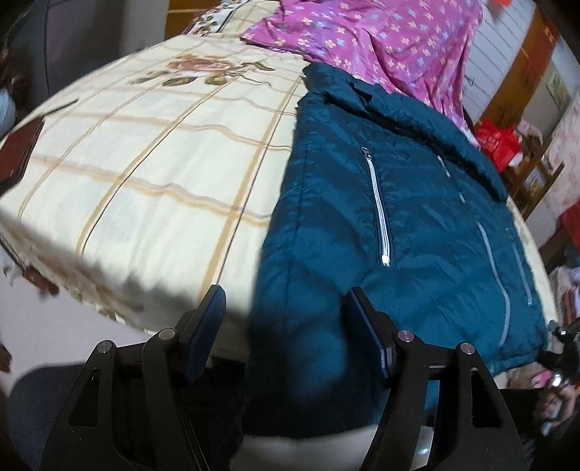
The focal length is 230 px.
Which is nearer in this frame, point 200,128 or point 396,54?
point 200,128

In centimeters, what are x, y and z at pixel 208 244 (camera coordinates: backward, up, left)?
(-14.2, -0.6, 5.3)

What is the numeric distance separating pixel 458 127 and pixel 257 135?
122.8 cm

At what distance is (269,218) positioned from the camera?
0.169m

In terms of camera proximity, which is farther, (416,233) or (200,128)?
(200,128)

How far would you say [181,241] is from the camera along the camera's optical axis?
0.137 meters

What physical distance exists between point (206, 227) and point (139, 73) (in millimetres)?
402

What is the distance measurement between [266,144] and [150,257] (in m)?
0.159

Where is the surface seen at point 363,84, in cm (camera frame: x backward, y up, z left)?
(-34.9, 28.6, -14.0)

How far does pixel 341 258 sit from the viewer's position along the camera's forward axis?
141 millimetres

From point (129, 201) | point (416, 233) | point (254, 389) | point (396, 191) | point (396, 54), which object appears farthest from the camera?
point (396, 54)

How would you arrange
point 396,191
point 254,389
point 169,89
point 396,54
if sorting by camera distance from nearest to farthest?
1. point 254,389
2. point 396,191
3. point 169,89
4. point 396,54

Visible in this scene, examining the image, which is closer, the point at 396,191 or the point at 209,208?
the point at 209,208

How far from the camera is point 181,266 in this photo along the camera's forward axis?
12.9cm

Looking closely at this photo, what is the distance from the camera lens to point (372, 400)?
3.52 inches

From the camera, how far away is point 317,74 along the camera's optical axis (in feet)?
1.134

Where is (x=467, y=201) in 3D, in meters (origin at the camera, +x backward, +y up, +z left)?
(-0.264, 0.051, -0.267)

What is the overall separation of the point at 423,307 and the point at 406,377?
9.5 cm

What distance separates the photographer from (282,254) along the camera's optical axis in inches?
5.41

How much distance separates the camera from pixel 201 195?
16.1cm

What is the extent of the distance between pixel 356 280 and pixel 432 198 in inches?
5.98

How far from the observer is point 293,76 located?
0.421 meters

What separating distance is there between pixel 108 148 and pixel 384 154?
1.013 ft
